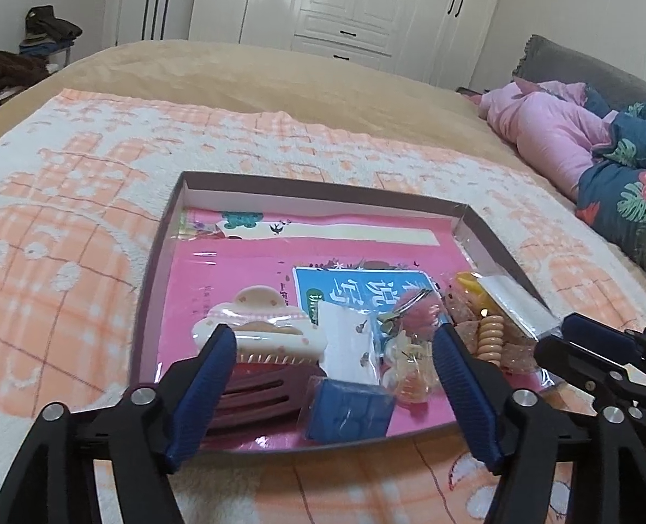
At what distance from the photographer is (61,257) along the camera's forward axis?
0.653ft

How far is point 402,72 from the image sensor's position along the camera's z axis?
2.342m

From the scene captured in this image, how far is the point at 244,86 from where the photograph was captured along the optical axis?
2.103 feet

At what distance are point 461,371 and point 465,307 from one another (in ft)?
0.533

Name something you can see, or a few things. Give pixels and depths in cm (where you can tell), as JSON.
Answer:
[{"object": "maroon clip", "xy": [251, 398], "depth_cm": 15.4}, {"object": "peach-and-white blanket", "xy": [60, 254], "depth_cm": 20.0}, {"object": "peach spiral hair tie", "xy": [490, 339]}, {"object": "shallow brown-rimmed box", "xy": [278, 184], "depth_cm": 29.2}, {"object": "white packet", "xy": [513, 303], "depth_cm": 21.4}]

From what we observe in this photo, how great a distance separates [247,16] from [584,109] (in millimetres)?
2233

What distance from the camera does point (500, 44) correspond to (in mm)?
2017

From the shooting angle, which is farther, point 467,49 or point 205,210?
point 467,49

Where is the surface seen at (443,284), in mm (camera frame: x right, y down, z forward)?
(108, 20, 288)

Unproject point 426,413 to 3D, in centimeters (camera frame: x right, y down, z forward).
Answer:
(6.4, 9.6, 19.0)

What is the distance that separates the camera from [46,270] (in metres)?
0.186

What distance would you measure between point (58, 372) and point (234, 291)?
5.25 inches

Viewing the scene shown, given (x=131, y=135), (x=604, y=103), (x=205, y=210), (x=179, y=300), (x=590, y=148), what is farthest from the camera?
(x=604, y=103)

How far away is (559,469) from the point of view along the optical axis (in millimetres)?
158

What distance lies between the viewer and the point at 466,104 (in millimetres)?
1384

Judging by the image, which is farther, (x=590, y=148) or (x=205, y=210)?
(x=590, y=148)

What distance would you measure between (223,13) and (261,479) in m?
2.629

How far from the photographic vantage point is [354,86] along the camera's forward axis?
0.920 metres
